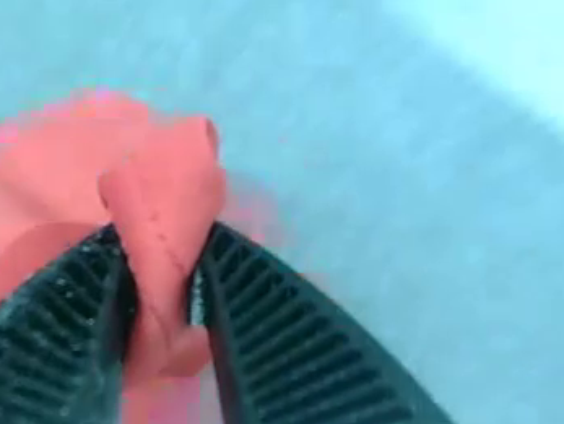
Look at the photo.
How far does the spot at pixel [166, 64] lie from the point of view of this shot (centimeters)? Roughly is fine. 44
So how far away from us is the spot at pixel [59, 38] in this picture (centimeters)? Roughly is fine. 41
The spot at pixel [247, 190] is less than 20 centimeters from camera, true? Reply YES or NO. NO
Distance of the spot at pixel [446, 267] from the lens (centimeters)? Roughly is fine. 51
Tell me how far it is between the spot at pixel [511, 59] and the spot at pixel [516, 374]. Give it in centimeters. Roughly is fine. 34
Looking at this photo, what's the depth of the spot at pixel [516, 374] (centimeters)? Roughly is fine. 51
